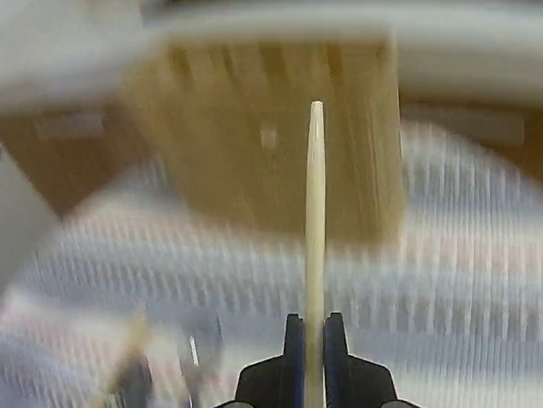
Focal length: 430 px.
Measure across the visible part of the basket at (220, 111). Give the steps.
Real size ~ 14.7 cm
Opposite edges: (262, 41), (265, 230)
Size in the image = sqrt((265 - 262)**2 + (230 - 41)**2) = 189 px
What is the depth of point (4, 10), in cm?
53.9
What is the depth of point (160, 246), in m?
0.367
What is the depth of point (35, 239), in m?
0.709
